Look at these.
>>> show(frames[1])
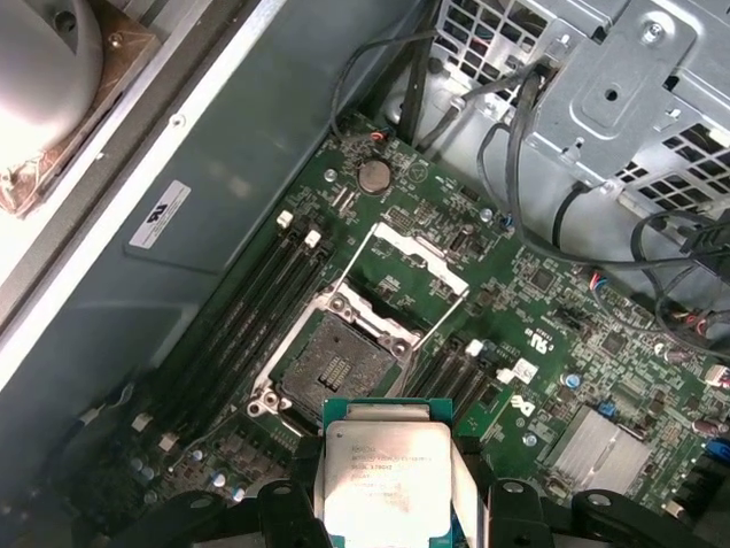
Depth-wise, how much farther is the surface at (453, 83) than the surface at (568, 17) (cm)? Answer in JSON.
{"answer_cm": 9.8}
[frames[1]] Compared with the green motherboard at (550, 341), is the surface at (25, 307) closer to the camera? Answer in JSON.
{"answer": true}
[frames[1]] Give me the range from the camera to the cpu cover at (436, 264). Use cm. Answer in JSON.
{"answer_cm": 28.5}
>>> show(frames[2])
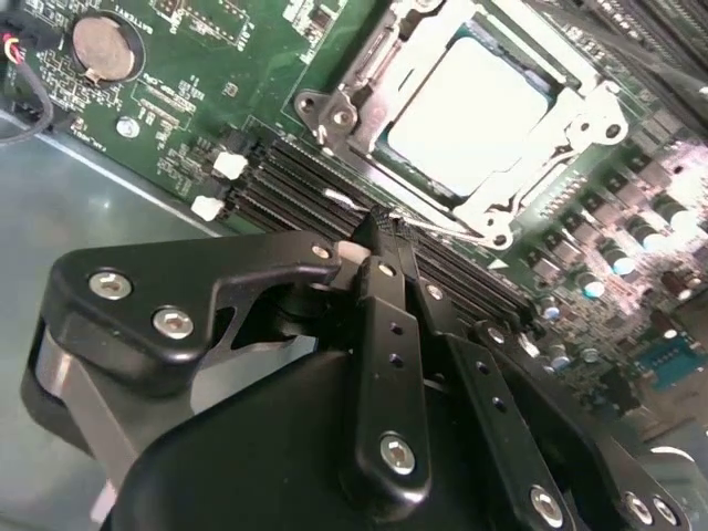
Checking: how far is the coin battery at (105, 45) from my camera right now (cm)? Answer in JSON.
{"answer_cm": 14.4}
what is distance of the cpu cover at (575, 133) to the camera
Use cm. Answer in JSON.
{"answer_cm": 15.2}
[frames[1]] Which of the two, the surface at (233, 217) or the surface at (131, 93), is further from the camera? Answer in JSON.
{"answer": "surface at (131, 93)"}
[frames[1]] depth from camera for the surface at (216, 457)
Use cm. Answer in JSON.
{"answer_cm": 27.8}
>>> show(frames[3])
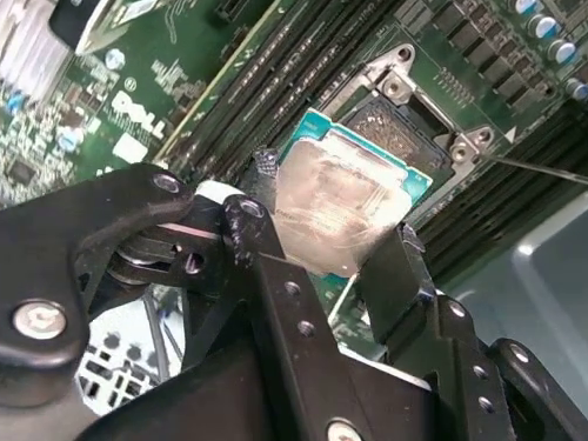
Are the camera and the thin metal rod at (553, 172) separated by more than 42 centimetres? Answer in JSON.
{"answer": false}
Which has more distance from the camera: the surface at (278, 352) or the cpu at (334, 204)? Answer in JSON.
{"answer": "cpu at (334, 204)"}
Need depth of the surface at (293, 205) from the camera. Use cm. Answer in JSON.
{"answer_cm": 14.4}
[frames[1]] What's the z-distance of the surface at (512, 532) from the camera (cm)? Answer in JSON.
{"answer_cm": 9.0}
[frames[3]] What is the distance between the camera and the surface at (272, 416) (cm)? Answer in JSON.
{"answer_cm": 6.7}
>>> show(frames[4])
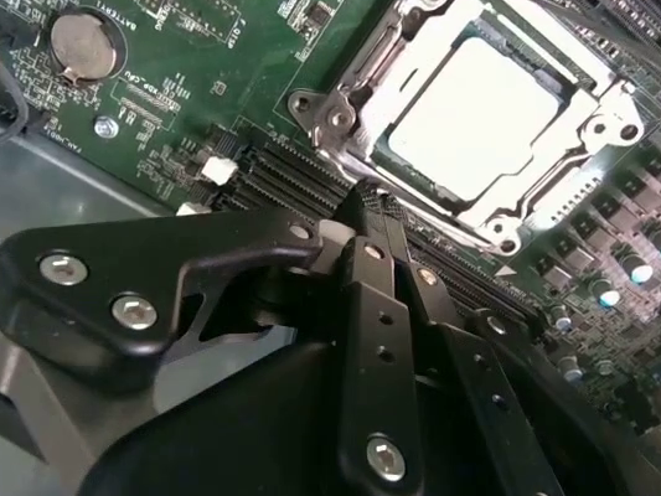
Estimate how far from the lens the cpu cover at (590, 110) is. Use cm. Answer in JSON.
{"answer_cm": 15.3}
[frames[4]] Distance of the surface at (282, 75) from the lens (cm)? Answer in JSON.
{"answer_cm": 15.9}
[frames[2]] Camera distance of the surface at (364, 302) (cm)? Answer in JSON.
{"answer_cm": 9.9}
